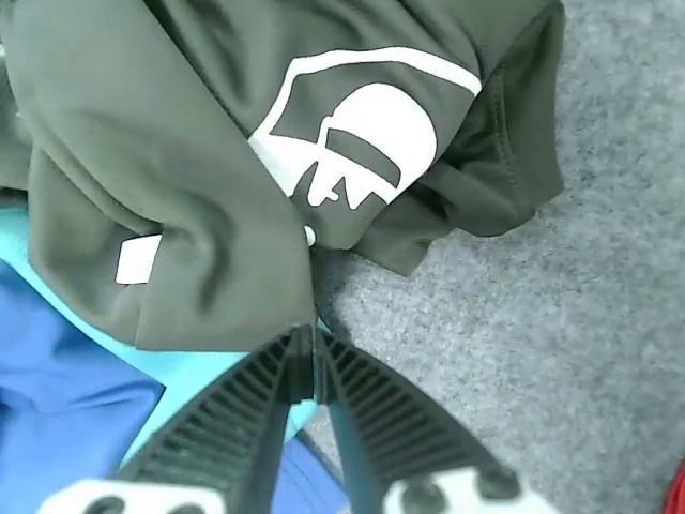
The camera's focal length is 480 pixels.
Question: What's the camera's distance to the dark blue shirt at [65, 407]?
Answer: 0.182 metres

Question: Work out how far the point at [1, 88] is from the camera's viewpoint.
Answer: 0.135 metres

Question: Nearer to camera: the point at [321, 492], or the point at [274, 99]?
Answer: the point at [274, 99]

Question: which one is more distant the point at [245, 243] or the point at [650, 163]
Answer: the point at [650, 163]

